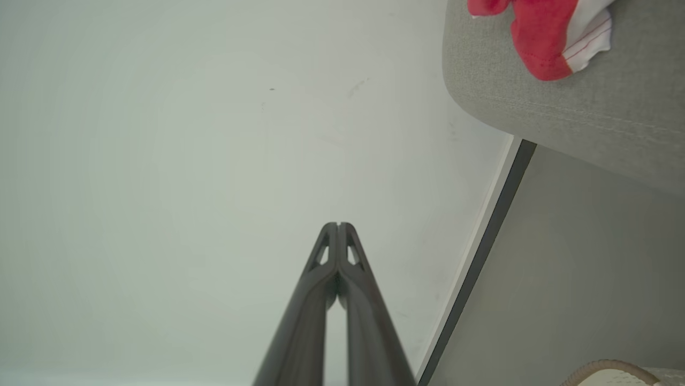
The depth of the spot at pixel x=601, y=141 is 171 mm.
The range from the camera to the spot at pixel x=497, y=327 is 666 mm.
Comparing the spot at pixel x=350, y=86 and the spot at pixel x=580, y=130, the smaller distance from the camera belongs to the spot at pixel x=580, y=130.
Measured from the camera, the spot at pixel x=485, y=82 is 271 mm away.
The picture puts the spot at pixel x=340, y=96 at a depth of 517 mm.
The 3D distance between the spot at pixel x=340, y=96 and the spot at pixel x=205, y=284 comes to 575 mm.
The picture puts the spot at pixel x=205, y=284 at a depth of 669 mm.
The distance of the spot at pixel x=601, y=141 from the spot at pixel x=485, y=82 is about 131 mm.
